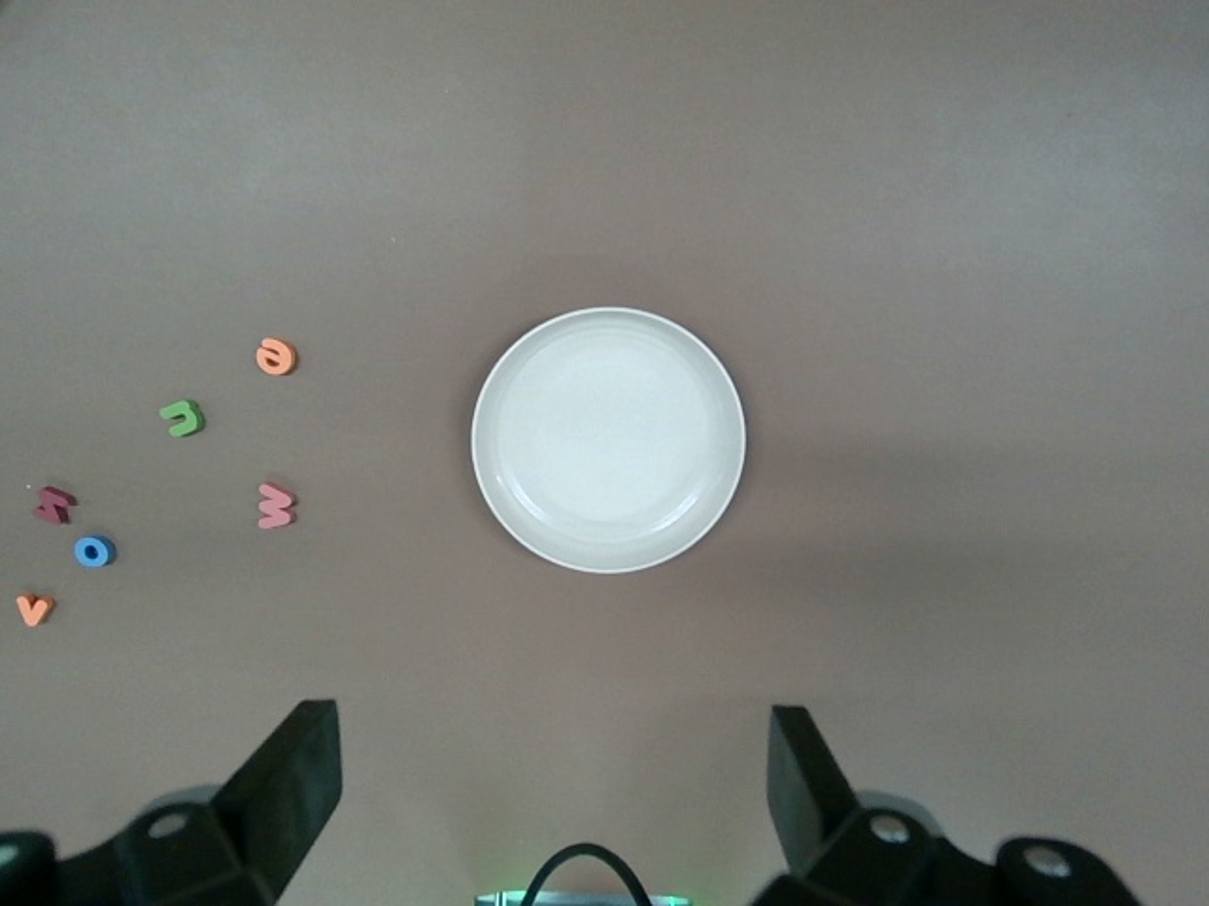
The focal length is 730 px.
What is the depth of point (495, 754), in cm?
62.1
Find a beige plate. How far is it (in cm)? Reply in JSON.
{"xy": [611, 438], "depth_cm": 55.1}
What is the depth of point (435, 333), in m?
0.533
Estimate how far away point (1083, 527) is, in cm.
57.8
